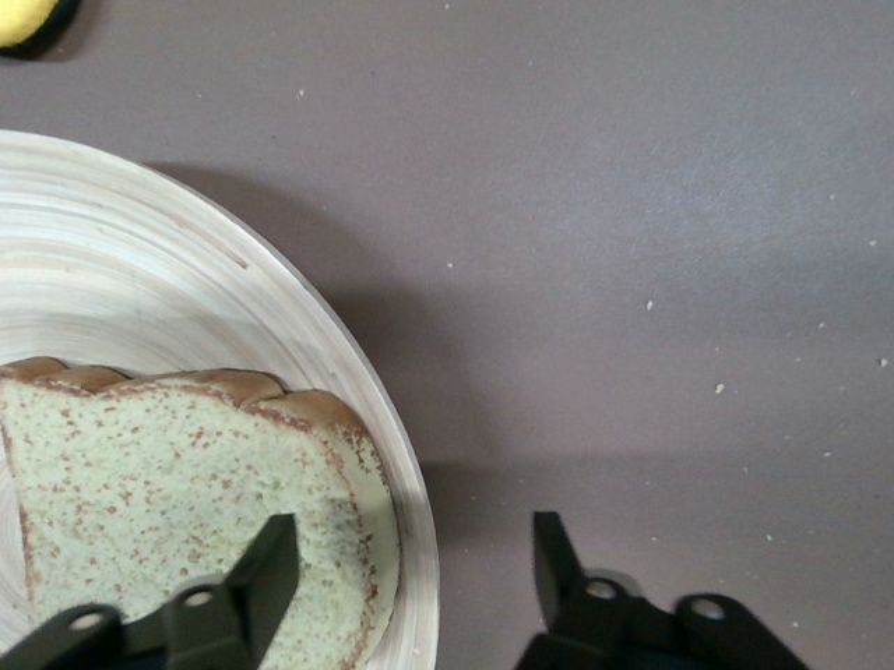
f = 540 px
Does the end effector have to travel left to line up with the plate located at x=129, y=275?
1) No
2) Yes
2
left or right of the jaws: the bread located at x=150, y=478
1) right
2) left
2
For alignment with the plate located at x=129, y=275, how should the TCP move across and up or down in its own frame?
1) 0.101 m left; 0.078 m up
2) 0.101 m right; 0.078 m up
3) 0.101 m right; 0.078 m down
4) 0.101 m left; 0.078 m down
1
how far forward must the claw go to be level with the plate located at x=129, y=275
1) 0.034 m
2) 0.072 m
1
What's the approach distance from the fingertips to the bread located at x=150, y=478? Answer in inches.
0.3 in
